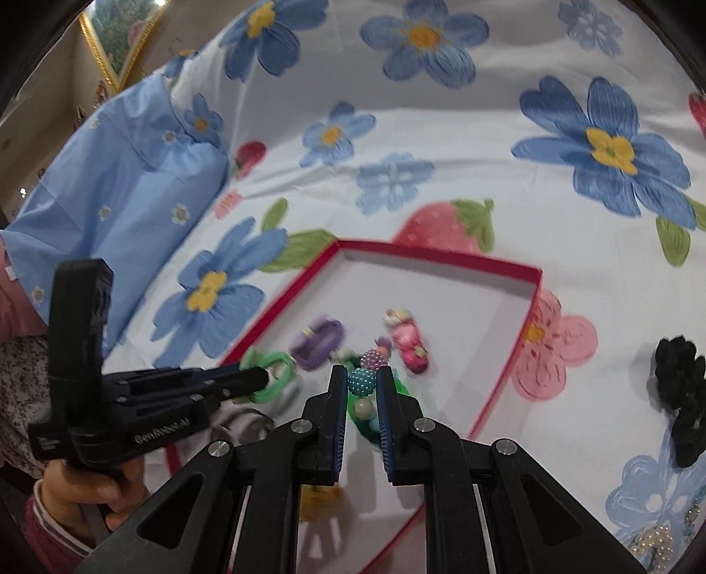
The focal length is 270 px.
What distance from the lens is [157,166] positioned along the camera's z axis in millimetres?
526

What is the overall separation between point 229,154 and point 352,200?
430 millimetres

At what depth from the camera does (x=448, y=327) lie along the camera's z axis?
0.616 feet

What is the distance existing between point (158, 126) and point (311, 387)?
841mm

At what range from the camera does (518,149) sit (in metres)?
0.252

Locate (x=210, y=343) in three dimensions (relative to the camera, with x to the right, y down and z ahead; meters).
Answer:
(-0.177, 0.048, 0.289)

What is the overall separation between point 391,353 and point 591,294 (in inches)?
6.28

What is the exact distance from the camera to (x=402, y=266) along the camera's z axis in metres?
0.248

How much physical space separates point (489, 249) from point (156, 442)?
0.868 feet

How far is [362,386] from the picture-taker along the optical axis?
122mm

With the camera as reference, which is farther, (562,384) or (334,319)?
(334,319)

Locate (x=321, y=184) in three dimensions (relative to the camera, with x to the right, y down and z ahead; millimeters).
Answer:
(-56, -181, 387)

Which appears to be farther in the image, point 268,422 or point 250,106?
point 250,106

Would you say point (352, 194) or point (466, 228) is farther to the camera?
point (352, 194)

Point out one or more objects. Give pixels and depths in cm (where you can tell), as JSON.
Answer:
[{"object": "black scrunchie", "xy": [681, 393]}, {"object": "tray", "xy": [441, 258], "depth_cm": 21.0}, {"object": "pearl bracelet", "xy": [653, 541]}, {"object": "colourful beaded bracelet", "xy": [360, 382]}, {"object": "blue pillow", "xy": [110, 207]}]

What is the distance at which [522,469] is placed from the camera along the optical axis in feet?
0.174

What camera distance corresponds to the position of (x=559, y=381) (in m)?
0.127

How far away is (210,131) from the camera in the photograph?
1.693ft
